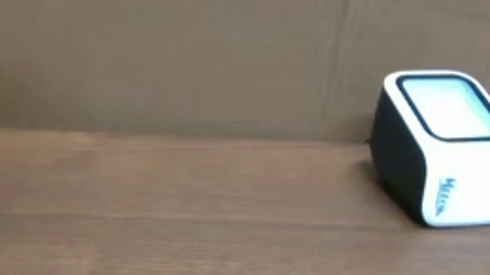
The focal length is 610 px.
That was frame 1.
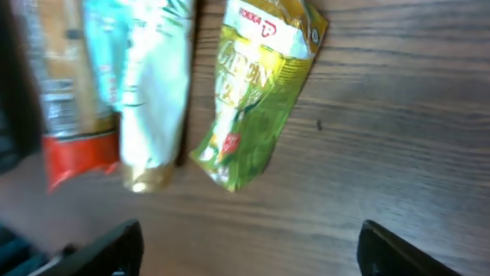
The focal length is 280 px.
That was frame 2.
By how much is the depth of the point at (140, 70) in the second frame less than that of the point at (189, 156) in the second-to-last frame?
36.9 centimeters.

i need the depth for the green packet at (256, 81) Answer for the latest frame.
17.0 centimeters.

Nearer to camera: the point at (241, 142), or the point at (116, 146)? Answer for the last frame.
The point at (241, 142).

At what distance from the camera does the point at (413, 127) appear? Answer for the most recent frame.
16.9 centimeters.

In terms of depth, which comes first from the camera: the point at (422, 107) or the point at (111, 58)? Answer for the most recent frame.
The point at (422, 107).

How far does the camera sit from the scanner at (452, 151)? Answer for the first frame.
49.4 centimeters.

